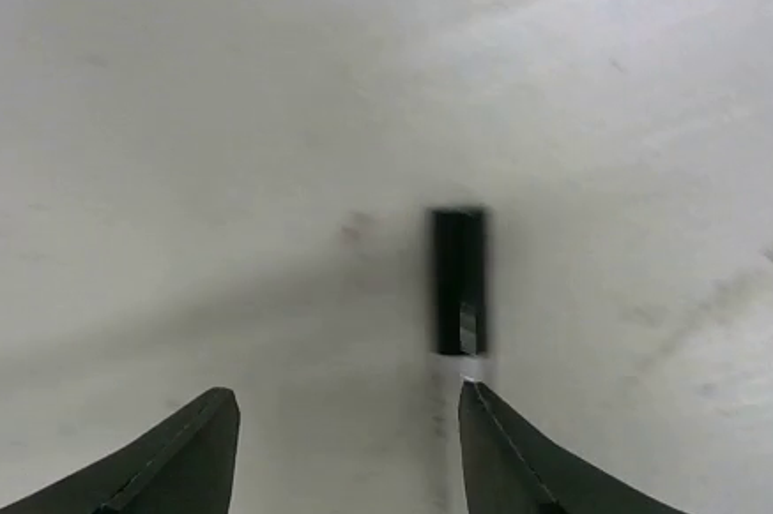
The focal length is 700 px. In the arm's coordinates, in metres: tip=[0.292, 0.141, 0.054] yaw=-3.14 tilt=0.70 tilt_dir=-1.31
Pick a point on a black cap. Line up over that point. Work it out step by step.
Black cap: pixel (460, 327)
Going straight down, the gripper lands at: (376, 363)
Gap right in the image ≈ 0.023 m
Gap up in the image ≈ 0.012 m
Image right, in the arm's axes = (cos(yaw), sin(yaw)) = (cos(-3.14), sin(-3.14)) = (-1.000, -0.002)
Image up, in the arm's axes = (-sin(yaw), cos(yaw)) = (0.002, -1.000)
Move = gap right · image right + gap up · image up = 0.023 · (-1.000, -0.002) + 0.012 · (0.002, -1.000) = (-0.023, -0.012) m
Goal = tip + move = (0.292, 0.141) + (-0.023, -0.012) = (0.269, 0.129) m
Length of the move = √((-0.023)² + (-0.012)²) = 0.026 m
Already lined up (within 0.02 m)? 0.026 ≥ 0.02, so no
